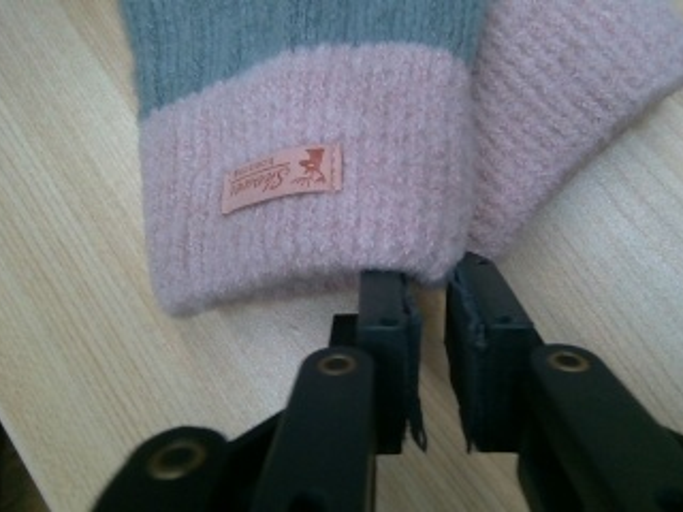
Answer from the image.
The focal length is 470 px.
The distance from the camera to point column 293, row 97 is 112 mm.
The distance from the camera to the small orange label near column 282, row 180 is 108 mm.
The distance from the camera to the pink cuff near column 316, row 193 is 106 mm.
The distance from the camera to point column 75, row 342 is 139 mm.
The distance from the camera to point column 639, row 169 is 114 mm.
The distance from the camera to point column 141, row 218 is 139 mm.
